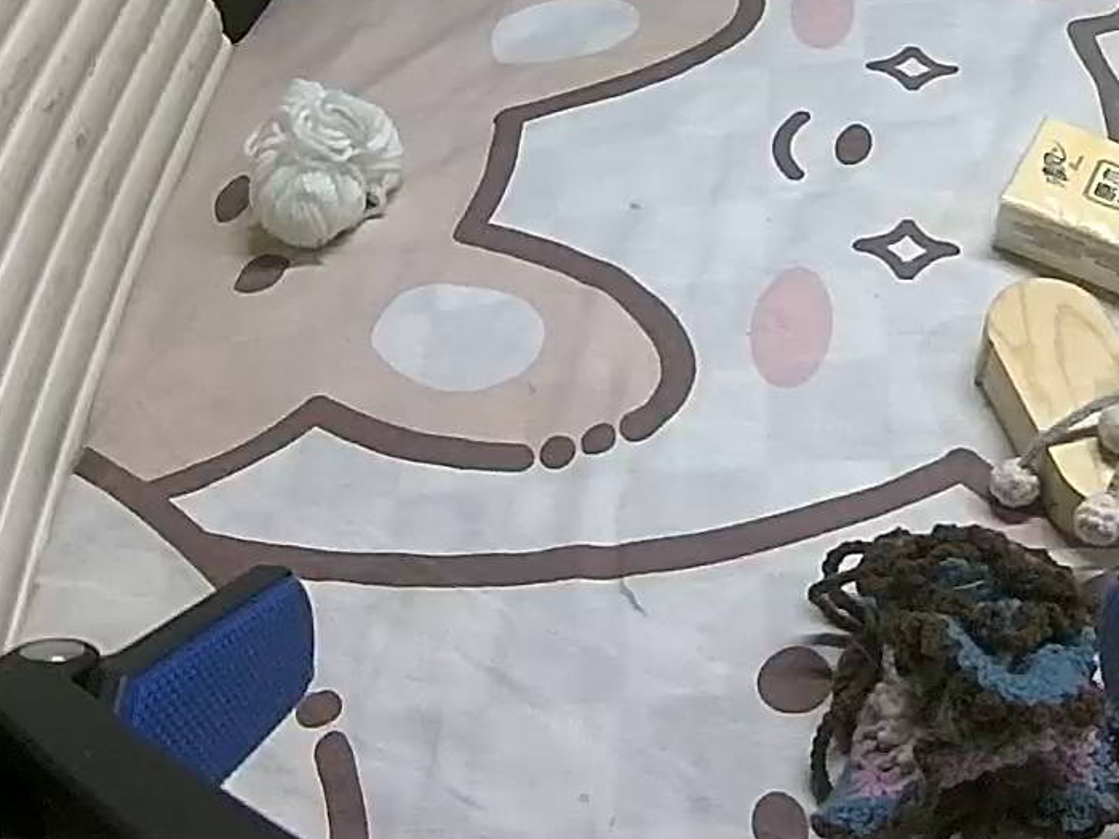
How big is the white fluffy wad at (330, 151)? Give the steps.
Actual span: about 6.3 cm
Edges: (271, 235), (367, 101)
Span in the image = sqrt((367 - 271)^2 + (235 - 101)^2) = 165 px
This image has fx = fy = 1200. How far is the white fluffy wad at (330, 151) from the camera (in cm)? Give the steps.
Distance = focal length * actual span / span in the image = 1200 * 6.3 / 165 = 45.8 cm
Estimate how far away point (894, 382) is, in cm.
39.2
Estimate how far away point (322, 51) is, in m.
0.53
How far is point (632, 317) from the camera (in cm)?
41.9
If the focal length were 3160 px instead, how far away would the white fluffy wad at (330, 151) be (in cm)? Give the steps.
Distance = focal length * actual span / span in the image = 3160 * 6.3 / 165 = 120.7 cm
